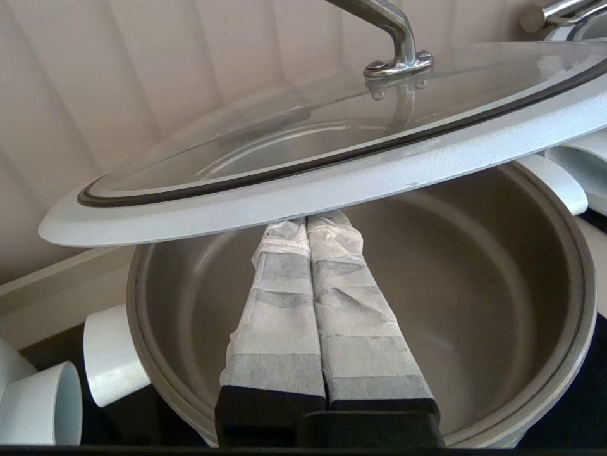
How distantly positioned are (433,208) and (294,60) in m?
0.226

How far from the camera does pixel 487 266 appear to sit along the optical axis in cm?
37.7

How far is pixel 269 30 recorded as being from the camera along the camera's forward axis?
1.444 feet

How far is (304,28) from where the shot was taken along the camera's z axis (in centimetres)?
45.4

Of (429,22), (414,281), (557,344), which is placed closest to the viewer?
(557,344)

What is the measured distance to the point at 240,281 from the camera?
16.48 inches

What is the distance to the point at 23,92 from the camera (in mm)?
367

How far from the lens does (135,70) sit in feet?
1.335

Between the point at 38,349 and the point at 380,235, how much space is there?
0.369 m

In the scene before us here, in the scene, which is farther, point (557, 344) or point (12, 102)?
point (12, 102)

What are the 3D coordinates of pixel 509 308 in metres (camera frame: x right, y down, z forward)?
(0.163, 0.064, 0.339)

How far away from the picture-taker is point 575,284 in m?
0.262

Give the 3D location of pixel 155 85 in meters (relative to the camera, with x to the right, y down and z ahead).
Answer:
(-0.158, -0.151, 0.425)

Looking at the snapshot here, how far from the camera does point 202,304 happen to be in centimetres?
38.4

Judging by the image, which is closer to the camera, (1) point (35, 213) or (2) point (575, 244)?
(2) point (575, 244)

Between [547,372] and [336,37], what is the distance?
0.395 metres

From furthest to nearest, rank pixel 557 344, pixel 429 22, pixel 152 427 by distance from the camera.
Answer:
pixel 429 22, pixel 152 427, pixel 557 344

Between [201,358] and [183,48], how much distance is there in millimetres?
308

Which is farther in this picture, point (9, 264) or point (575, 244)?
point (9, 264)

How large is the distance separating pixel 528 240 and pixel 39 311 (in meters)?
0.484

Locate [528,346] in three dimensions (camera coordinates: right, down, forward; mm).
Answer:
(158, 83, 299)

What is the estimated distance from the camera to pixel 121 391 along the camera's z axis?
272 mm

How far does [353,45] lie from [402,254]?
0.250m
